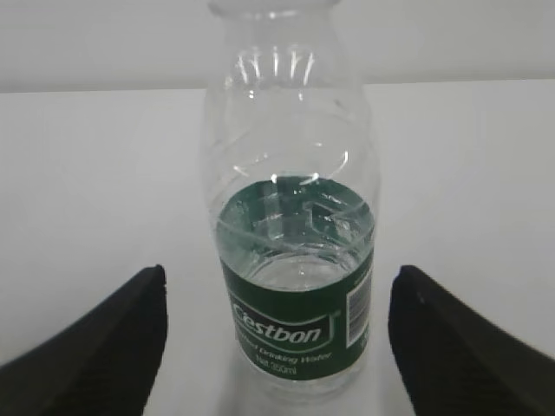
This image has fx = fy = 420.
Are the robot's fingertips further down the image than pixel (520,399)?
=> Nope.
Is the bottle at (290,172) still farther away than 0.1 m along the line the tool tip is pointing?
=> Yep.
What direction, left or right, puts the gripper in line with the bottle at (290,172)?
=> right
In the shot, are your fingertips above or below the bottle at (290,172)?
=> Below.
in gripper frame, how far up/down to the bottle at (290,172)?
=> 0.043 m down.
